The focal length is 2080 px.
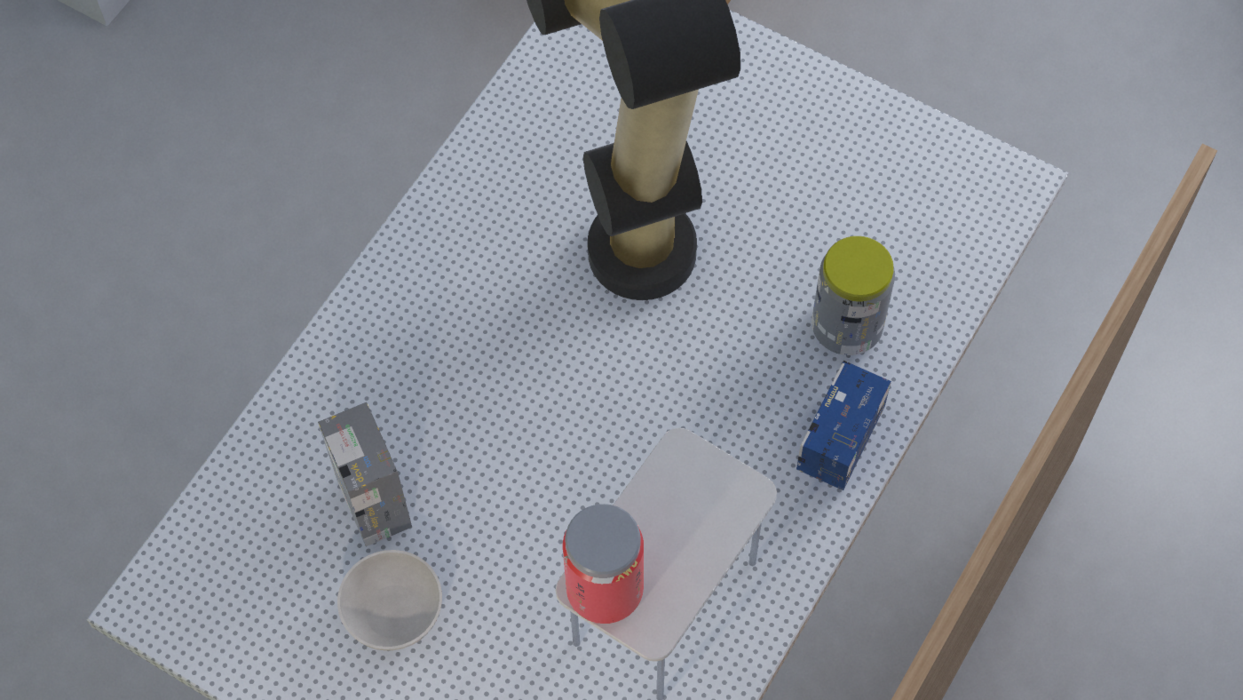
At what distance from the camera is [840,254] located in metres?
2.451

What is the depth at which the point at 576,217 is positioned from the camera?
8.705ft

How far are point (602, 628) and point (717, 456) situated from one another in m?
0.234

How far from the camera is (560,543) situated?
8.055ft

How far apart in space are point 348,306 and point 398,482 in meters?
0.339

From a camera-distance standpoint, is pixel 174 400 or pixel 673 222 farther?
pixel 174 400

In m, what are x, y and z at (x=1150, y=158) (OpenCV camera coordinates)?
(0.906, -0.328, 3.572)

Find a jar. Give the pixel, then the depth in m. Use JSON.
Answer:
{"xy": [604, 563], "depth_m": 2.076}

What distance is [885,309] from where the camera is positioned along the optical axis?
248.9cm

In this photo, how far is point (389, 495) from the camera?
236.0cm

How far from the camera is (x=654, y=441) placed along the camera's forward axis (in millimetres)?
2513

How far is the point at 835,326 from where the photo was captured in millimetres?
2500

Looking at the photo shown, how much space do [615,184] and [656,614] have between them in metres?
0.516

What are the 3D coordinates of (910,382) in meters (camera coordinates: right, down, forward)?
(0.353, 0.040, 2.546)

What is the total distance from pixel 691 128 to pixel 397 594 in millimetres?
731

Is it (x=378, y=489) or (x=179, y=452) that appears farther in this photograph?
(x=179, y=452)

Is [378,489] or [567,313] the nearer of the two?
[378,489]

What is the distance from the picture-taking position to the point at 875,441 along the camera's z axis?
2511 millimetres
